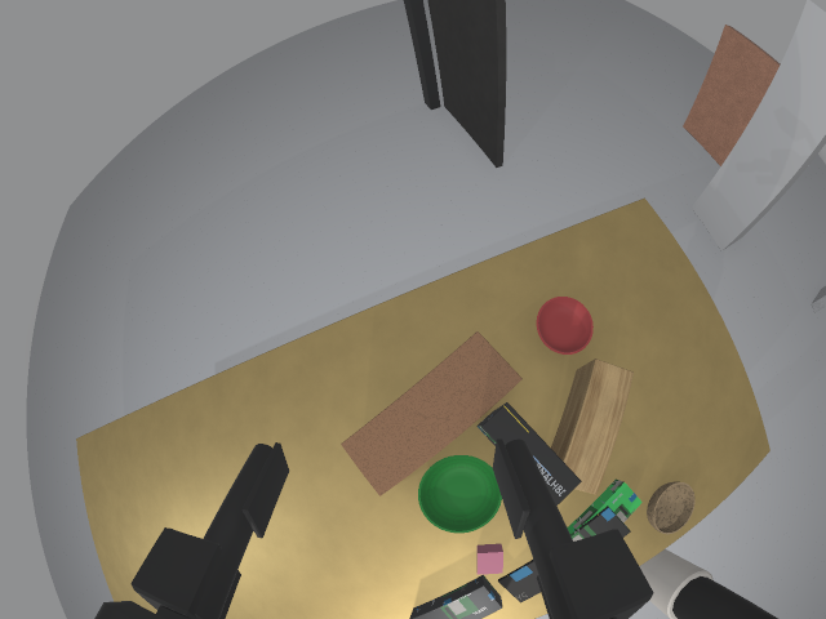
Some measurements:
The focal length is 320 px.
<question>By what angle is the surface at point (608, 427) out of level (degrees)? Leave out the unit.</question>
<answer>0</answer>
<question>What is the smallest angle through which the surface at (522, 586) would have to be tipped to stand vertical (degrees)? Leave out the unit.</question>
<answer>74</answer>
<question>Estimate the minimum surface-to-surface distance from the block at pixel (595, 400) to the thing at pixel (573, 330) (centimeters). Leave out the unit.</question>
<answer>2</answer>
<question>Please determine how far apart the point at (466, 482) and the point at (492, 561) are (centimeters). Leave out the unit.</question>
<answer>11</answer>
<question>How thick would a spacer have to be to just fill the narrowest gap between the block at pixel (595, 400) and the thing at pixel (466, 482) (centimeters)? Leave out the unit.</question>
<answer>5</answer>
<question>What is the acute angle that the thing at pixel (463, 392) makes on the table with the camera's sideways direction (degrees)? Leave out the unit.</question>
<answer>39</answer>
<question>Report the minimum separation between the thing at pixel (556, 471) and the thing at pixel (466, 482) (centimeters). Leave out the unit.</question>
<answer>2</answer>
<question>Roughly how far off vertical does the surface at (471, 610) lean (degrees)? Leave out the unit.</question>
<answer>90</answer>
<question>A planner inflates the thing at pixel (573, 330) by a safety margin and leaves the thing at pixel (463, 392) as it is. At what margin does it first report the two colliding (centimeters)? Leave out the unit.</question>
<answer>6</answer>
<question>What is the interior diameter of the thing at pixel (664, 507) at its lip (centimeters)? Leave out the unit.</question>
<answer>7</answer>
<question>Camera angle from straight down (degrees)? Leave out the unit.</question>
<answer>23</answer>
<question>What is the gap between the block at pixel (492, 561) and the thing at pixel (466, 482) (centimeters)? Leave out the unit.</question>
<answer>3</answer>
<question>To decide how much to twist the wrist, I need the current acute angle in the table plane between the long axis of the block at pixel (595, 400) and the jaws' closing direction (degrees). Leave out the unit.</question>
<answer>64</answer>
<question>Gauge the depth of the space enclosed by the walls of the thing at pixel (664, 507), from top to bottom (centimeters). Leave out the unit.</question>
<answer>2</answer>
